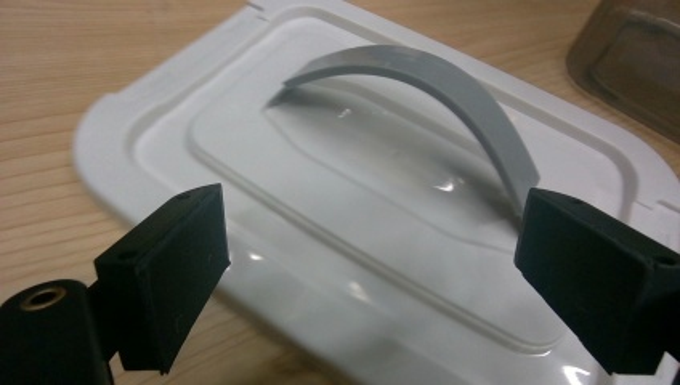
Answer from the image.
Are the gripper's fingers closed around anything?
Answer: No, the two fingers are spread apart with nothing held between them.
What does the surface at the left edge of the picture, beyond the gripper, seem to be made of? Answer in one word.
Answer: Wood
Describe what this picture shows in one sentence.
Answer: A white lid with a raised, arched grey handle rests on a light wood-grain surface, with two black gripper fingers in the foreground and part of a brownish see-through container at the upper right.
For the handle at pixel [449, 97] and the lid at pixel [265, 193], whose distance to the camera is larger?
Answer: The lid
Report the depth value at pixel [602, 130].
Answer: 181mm
